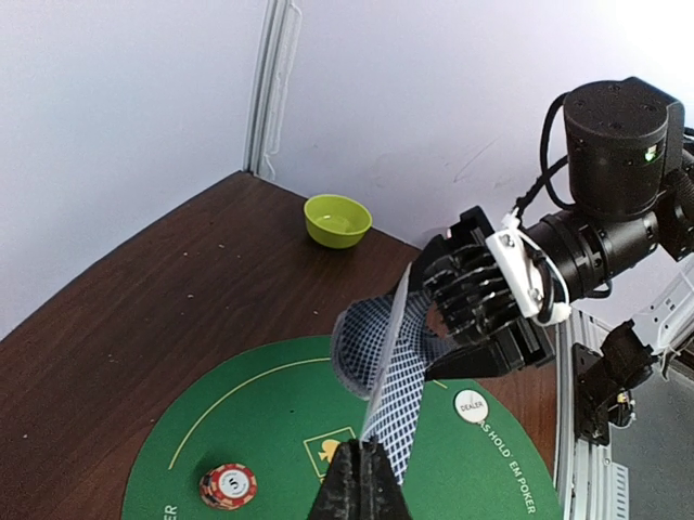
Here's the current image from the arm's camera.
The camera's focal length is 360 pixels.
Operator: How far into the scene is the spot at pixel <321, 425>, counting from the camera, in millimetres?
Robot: 370 millimetres
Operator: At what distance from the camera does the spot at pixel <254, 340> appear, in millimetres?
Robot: 432 millimetres
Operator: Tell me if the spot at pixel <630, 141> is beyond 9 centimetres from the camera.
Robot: yes
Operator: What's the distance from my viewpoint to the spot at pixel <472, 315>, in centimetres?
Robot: 12.5 centimetres
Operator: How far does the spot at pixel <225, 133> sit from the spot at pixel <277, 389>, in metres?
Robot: 0.489 metres
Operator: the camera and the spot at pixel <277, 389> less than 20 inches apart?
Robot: yes
